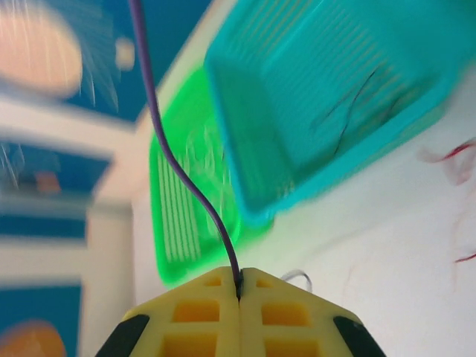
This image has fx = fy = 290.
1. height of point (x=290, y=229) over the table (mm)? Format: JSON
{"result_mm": 0}
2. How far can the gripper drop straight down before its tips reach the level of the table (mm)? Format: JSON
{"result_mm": 270}
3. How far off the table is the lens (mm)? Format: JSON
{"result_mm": 333}
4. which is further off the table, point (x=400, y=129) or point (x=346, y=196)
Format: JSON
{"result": "point (x=400, y=129)"}
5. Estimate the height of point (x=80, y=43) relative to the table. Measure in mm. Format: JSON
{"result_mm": 284}
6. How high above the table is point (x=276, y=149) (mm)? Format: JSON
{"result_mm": 23}
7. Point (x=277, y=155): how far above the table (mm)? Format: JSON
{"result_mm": 24}
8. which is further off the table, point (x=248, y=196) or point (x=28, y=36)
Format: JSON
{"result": "point (x=28, y=36)"}
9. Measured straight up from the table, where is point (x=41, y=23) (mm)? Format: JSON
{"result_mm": 343}
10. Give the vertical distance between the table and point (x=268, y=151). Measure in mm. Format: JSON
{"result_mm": 38}
